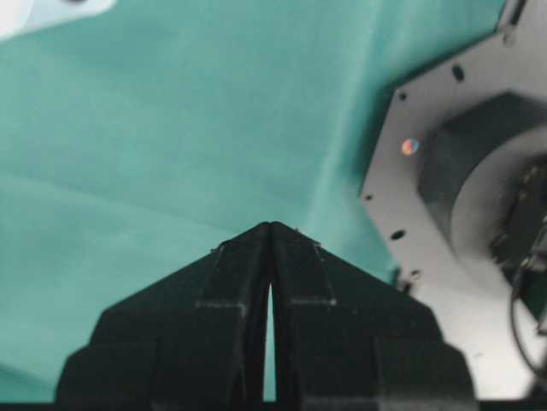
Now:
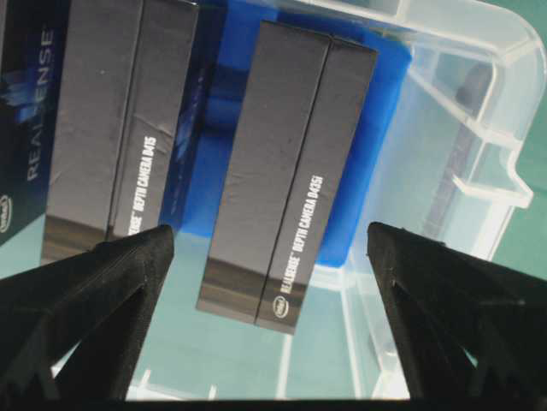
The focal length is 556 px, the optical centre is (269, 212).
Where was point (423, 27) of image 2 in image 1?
out of view
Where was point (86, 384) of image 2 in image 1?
on the gripper
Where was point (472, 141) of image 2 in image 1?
out of view
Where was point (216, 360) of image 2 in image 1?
out of view
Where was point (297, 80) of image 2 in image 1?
out of view
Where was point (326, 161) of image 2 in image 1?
out of view
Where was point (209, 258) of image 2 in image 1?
out of view
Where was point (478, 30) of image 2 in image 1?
out of view
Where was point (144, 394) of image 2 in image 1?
out of view
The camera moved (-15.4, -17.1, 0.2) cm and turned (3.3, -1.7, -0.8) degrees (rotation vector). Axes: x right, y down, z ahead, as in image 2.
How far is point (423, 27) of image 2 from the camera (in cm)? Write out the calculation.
Same point in image 1: out of view, so can't triangulate
Estimated depth ≈ 18.1 cm
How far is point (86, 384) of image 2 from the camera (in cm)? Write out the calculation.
Same point in image 1: it moves with the camera, so can't triangulate
Estimated depth ≈ 11.7 cm
